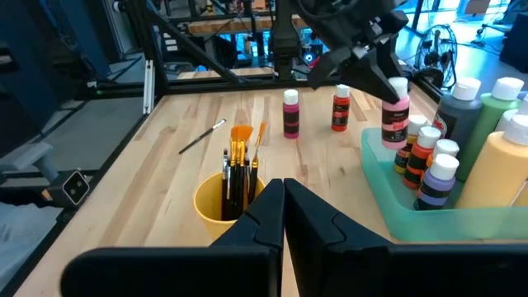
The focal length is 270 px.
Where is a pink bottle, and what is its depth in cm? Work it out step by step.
Location: (394, 122)
Endpoints: (393, 148), (397, 77)
Apparent span = sqrt((397 - 393)^2 + (148 - 77)^2) = 71 px
Real span ≈ 9.8 cm
Depth = focal length * real span / apparent span = 270 * 9.8 / 71 = 37.3 cm
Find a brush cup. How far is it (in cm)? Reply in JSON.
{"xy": [221, 202], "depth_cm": 33.9}
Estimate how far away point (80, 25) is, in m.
3.043
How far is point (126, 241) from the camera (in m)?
0.379
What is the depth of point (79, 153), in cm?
205.1
